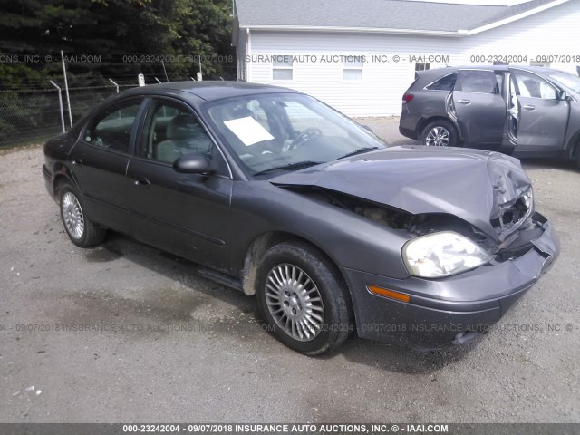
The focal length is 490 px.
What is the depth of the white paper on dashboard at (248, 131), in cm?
371.1
